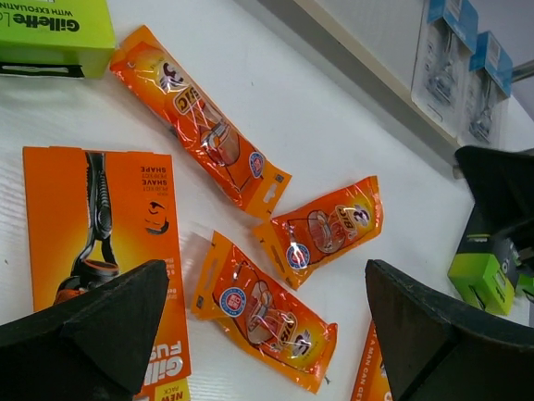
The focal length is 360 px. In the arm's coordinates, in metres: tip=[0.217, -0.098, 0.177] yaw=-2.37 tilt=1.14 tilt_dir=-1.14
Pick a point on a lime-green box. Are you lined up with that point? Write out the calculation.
Lime-green box: at (31, 37)
Spot straight below the gripper: (145, 272)
Error right in the picture ≈ -0.088 m
Error up in the picture ≈ 0.137 m
Picture right, in the arm's axes = (cos(yaw), sin(yaw)) = (cos(-2.37), sin(-2.37)) = (-0.717, -0.697)
Picture up, in the arm's axes = (-sin(yaw), cos(yaw)) = (0.697, -0.717)
Move = error right * picture right + error up * picture up = -0.088 * (-0.717, -0.697) + 0.137 * (0.697, -0.717) = (0.159, -0.037) m
Goal = tip + move = (0.217, -0.098) + (0.159, -0.037) = (0.376, -0.135) m
Distance to move = sqrt(0.159^2 + (-0.037)^2) = 0.163 m
Lined up (within 0.02 m)? 0.163 >= 0.02, so no
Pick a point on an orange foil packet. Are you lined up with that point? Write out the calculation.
Orange foil packet: at (301, 240)
Spot straight below the gripper: (145, 272)
Error right in the picture ≈ 0.147 m
Error up in the picture ≈ 0.032 m
Picture right, in the arm's axes = (cos(yaw), sin(yaw)) = (cos(-2.37), sin(-2.37)) = (-0.717, -0.697)
Picture up, in the arm's axes = (-sin(yaw), cos(yaw)) = (0.697, -0.717)
Move = error right * picture right + error up * picture up = 0.147 * (-0.717, -0.697) + 0.032 * (0.697, -0.717) = (-0.083, -0.125) m
Goal = tip + move = (0.217, -0.098) + (-0.083, -0.125) = (0.134, -0.223) m
Distance to move = sqrt((-0.083)^2 + (-0.125)^2) = 0.150 m
Lined up (within 0.02 m)? 0.150 >= 0.02, so no
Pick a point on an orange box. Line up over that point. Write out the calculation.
Orange box: at (124, 190)
Spot straight below the gripper: (145, 272)
Error right in the picture ≈ -0.026 m
Error up in the picture ≈ 0.058 m
Picture right, in the arm's axes = (cos(yaw), sin(yaw)) = (cos(-2.37), sin(-2.37)) = (-0.717, -0.697)
Picture up, in the arm's axes = (-sin(yaw), cos(yaw)) = (0.697, -0.717)
Move = error right * picture right + error up * picture up = -0.026 * (-0.717, -0.697) + 0.058 * (0.697, -0.717) = (0.059, -0.023) m
Goal = tip + move = (0.217, -0.098) + (0.059, -0.023) = (0.276, -0.121) m
Distance to move = sqrt(0.059^2 + (-0.023)^2) = 0.063 m
Already lined up (within 0.02 m)? 0.063 >= 0.02, so no
